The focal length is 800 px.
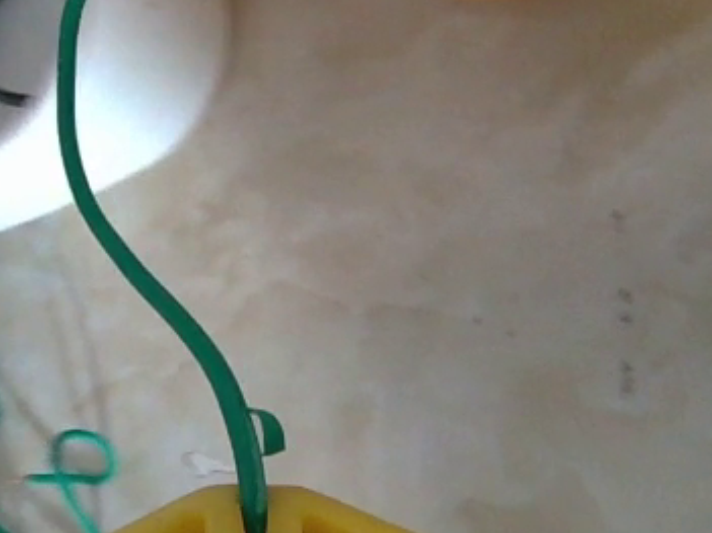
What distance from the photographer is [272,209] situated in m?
0.22

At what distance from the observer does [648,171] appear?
0.17m

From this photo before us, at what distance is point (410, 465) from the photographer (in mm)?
193

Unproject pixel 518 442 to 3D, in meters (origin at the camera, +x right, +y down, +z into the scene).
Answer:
(0.035, 0.038, 0.181)

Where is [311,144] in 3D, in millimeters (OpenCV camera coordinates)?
(-12, -33, 216)

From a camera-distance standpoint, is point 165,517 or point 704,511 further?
point 704,511

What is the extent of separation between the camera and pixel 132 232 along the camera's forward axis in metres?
0.24

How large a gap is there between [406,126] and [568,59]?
0.04 meters

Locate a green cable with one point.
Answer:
(67, 100)

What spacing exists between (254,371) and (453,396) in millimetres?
56

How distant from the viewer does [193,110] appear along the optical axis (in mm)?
223

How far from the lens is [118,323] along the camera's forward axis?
243mm

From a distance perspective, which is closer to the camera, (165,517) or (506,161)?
(165,517)

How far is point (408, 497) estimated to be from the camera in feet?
0.63

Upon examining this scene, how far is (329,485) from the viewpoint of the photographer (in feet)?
0.66

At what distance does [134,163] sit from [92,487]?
101mm

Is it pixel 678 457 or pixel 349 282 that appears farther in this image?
pixel 349 282
